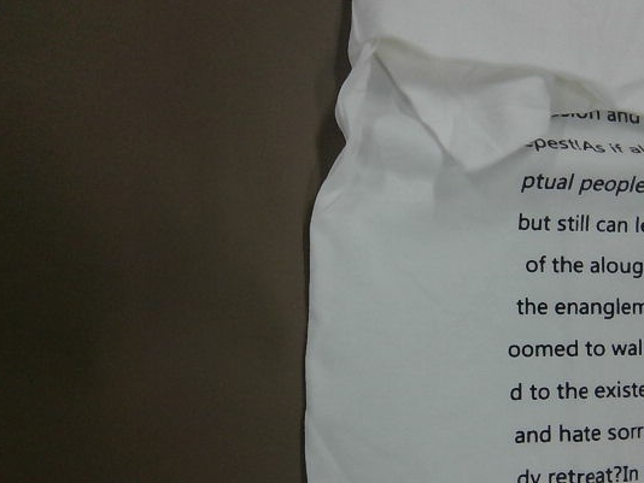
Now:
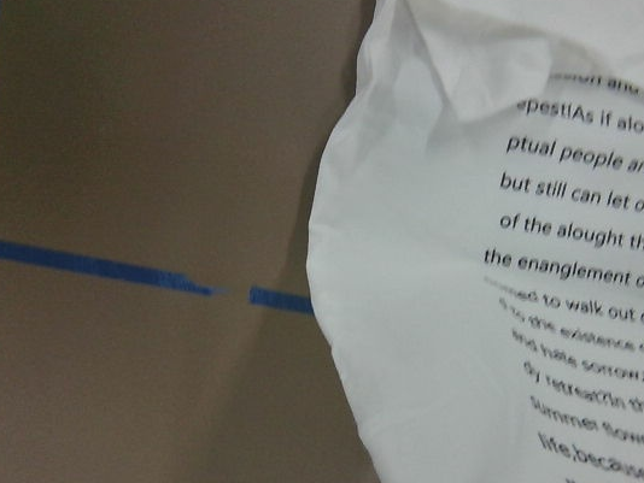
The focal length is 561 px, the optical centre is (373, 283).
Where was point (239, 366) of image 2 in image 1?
out of view
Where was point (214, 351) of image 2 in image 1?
out of view
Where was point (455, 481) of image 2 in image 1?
out of view
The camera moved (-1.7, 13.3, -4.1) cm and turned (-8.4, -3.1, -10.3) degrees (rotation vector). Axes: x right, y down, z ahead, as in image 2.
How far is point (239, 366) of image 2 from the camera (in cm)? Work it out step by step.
In image 1: out of view, so can't triangulate
Depth by eye ≈ 32.2 cm
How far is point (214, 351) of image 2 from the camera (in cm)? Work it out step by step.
In image 1: out of view, so can't triangulate
Depth by eye ≈ 31.9 cm
